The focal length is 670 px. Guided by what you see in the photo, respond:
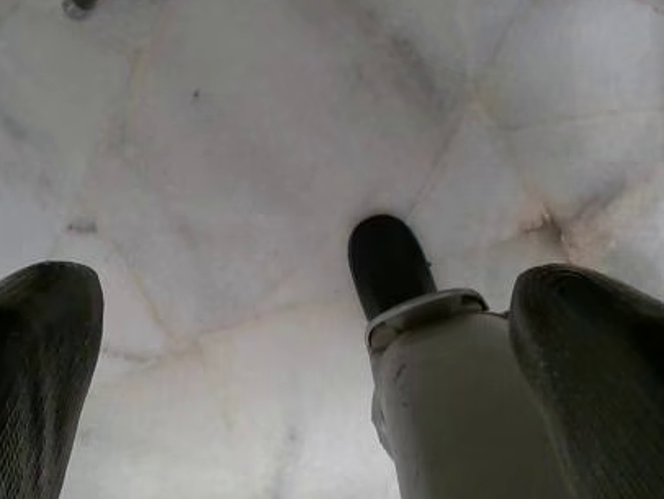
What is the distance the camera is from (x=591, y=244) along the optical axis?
63.7 centimetres

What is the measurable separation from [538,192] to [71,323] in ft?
1.960

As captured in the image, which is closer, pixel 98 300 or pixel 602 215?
pixel 98 300

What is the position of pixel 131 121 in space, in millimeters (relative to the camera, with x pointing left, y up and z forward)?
(196, 125, 634)

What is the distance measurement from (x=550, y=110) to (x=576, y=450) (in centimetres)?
58.7

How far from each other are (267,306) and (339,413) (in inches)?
4.88

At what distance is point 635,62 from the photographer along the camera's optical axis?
2.055 feet

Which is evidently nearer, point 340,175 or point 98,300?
point 98,300

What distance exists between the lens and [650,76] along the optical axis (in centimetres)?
62.7

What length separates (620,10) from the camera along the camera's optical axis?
623mm

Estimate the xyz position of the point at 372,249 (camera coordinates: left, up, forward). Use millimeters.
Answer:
(-35, 0, 621)

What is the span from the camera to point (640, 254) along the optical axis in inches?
25.04

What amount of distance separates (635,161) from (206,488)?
51.1 centimetres

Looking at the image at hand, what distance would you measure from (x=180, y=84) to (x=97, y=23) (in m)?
0.104

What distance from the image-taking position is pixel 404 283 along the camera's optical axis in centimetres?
60.0

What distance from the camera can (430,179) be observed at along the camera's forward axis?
0.635 m

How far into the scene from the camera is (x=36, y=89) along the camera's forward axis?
636mm

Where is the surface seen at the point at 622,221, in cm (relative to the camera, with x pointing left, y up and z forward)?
(-26.2, 2.6, 63.5)

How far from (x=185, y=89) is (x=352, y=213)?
0.200 m

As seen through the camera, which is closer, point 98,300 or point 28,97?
point 98,300

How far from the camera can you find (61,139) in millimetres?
638
